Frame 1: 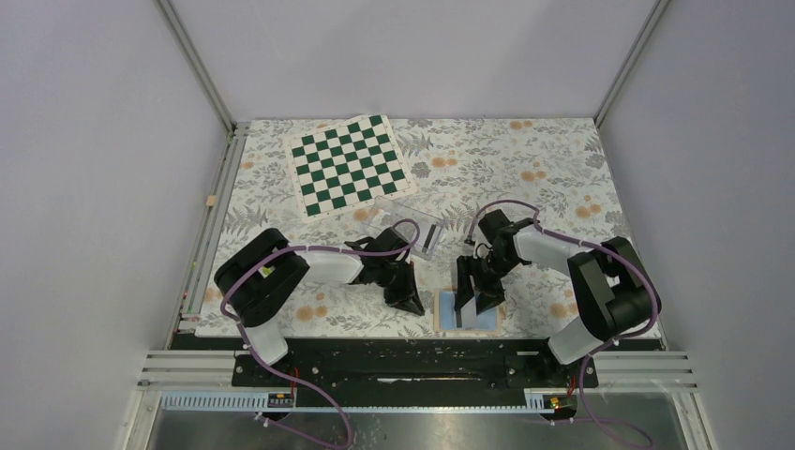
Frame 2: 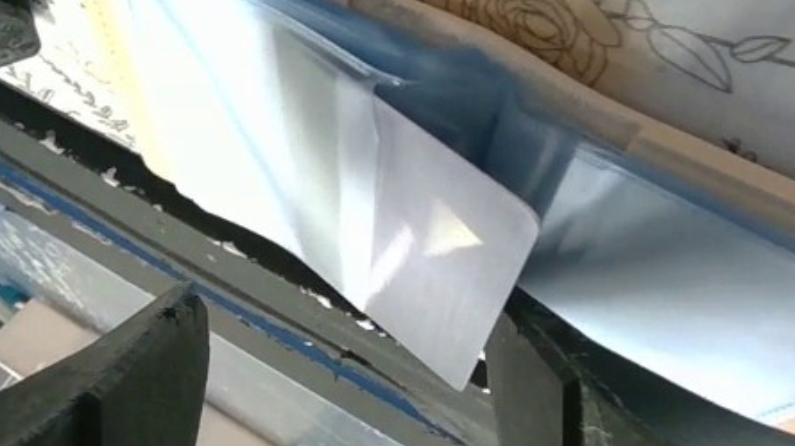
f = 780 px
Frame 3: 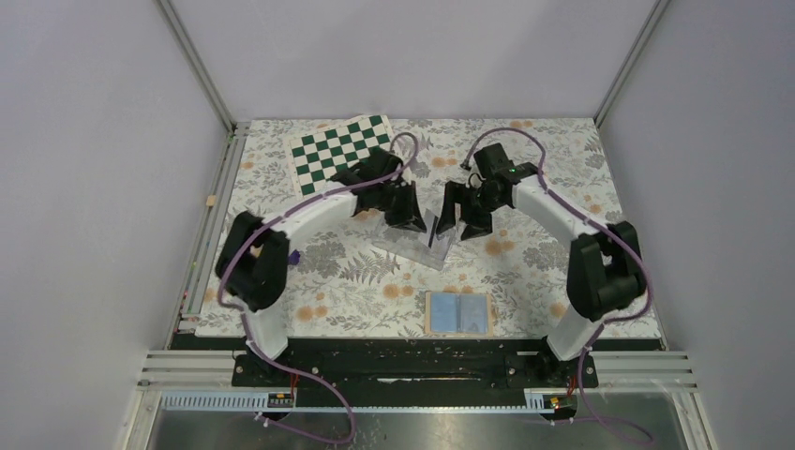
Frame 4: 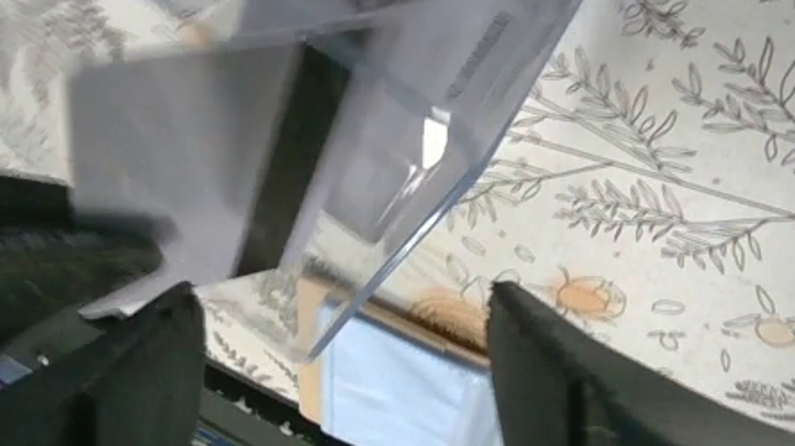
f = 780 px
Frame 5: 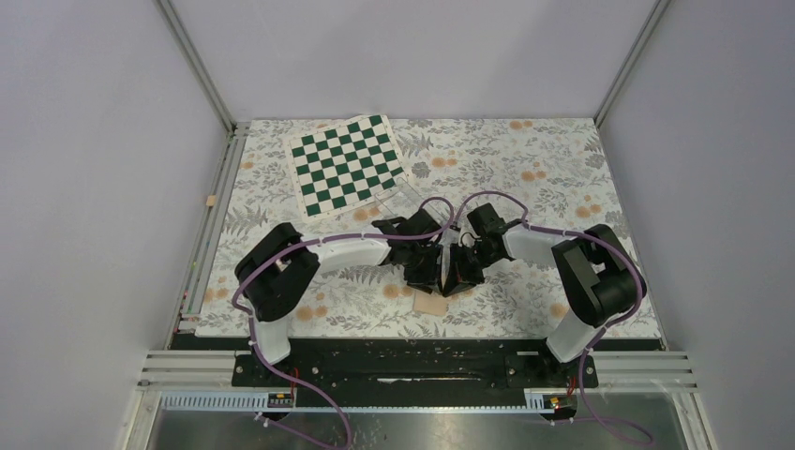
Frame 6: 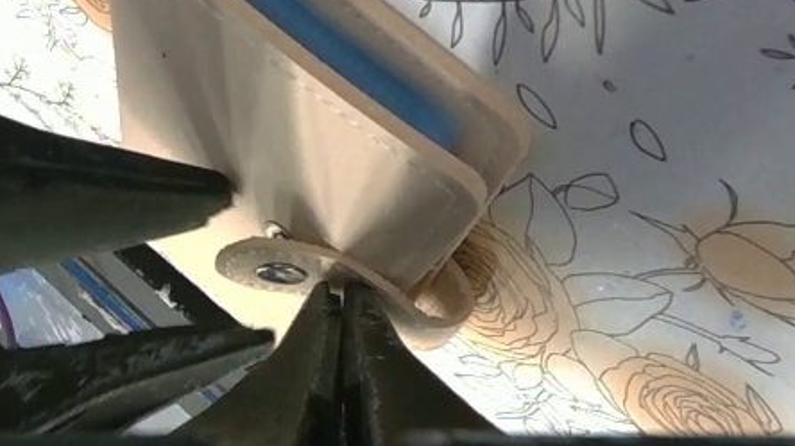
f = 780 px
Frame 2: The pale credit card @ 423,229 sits 2.8 centimeters from the gripper's fingertips.
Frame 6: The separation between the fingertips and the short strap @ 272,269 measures 1.5 centimeters.
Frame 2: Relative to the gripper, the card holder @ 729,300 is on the right.
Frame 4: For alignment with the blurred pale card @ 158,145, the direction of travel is left.
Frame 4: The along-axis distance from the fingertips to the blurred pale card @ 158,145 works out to 1.0 centimeters.
